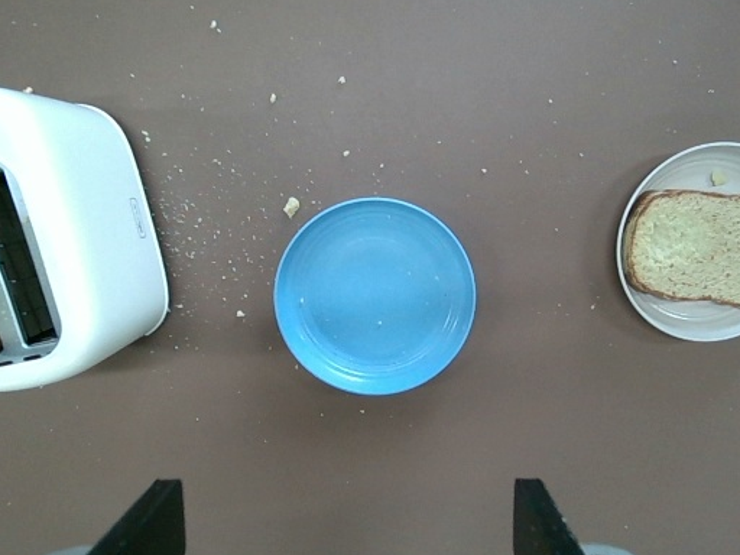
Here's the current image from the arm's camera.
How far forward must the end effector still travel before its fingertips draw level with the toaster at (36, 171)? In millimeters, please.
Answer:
Close to 238 mm.
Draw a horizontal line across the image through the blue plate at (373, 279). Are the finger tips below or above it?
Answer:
The finger tips appear below the blue plate at (373, 279) in the image.
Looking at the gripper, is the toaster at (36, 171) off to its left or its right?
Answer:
Left.
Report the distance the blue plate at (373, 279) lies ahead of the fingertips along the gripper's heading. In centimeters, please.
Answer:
About 40.4 cm, forward only.
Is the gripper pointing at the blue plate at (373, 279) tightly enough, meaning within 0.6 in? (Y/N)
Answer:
N
